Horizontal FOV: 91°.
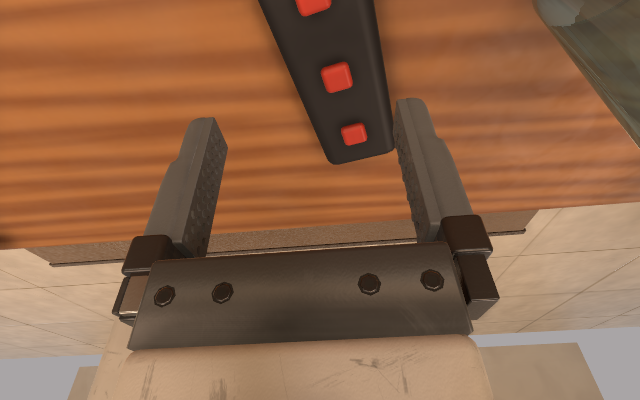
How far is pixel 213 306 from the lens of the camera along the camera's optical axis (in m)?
0.067

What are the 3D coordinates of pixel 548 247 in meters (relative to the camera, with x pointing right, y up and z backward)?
(1.031, -0.214, -1.431)

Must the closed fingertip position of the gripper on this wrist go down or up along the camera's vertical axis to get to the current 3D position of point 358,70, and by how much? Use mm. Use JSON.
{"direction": "up", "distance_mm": 43}

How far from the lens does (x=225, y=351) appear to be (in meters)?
0.061

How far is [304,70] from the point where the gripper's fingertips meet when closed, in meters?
0.068

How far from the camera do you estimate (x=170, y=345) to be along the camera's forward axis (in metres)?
0.063

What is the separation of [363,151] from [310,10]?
10.7cm

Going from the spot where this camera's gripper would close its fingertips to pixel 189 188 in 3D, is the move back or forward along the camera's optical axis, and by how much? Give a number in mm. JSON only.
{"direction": "back", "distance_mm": 25}

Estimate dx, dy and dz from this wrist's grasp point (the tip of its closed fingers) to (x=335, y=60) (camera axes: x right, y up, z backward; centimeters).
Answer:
(1.4, 4.7, -4.8)

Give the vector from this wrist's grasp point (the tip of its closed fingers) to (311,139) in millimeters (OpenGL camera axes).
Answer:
(-1, 17, -118)

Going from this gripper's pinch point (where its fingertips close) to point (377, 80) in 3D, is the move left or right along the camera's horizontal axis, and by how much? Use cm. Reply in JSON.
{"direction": "right", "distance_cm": 3.9}

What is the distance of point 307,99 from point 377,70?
0.147ft

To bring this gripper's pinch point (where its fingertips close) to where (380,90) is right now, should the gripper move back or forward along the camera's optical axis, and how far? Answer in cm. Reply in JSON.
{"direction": "forward", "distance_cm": 6.6}

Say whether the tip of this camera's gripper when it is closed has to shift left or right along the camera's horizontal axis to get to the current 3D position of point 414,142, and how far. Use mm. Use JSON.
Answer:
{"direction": "right", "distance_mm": 36}

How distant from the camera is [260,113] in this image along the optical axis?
0.224 meters

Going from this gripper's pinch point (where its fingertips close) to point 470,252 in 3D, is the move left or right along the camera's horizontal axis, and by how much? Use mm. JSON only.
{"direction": "right", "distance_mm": 43}

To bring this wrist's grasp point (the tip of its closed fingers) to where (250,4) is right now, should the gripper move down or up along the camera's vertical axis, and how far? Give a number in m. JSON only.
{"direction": "up", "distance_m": 0.073}

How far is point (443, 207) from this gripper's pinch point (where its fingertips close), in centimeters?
6.5

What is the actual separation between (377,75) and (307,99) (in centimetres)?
4.4

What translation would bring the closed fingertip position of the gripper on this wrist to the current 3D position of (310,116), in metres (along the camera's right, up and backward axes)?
(-0.001, 0.025, -0.082)
